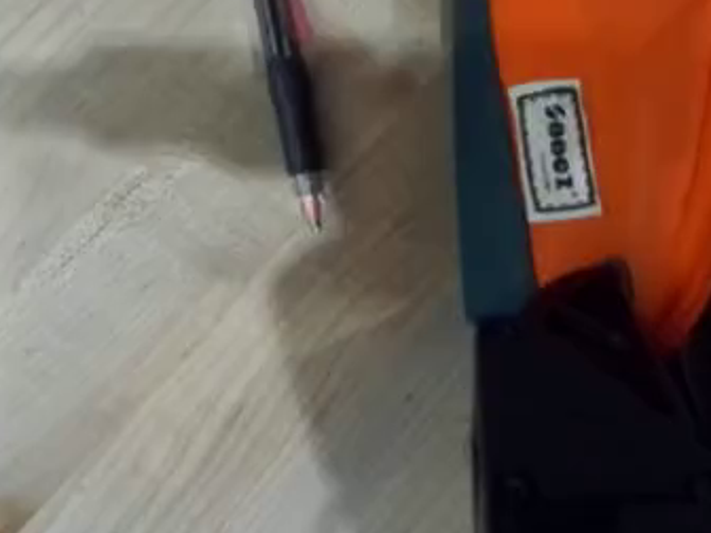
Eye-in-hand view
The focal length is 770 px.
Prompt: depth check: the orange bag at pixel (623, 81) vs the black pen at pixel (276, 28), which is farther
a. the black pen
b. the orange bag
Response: a. the black pen

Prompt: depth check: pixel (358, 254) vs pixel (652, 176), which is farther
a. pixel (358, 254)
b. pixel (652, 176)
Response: a. pixel (358, 254)

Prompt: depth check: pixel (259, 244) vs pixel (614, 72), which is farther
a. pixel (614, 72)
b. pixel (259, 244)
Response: b. pixel (259, 244)

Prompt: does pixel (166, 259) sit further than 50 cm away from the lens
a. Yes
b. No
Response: b. No

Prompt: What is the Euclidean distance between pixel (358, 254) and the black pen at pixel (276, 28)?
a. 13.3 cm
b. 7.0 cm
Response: b. 7.0 cm

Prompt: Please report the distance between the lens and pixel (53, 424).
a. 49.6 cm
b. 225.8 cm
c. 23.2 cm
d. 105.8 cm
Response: c. 23.2 cm

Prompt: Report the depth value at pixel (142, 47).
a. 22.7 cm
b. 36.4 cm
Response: a. 22.7 cm

